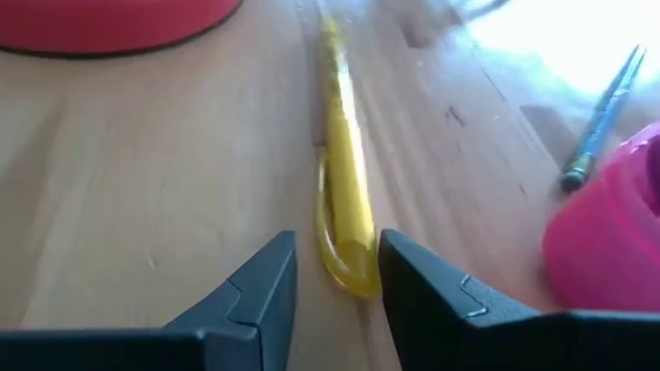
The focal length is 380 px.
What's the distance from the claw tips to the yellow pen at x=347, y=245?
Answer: 0.3 in
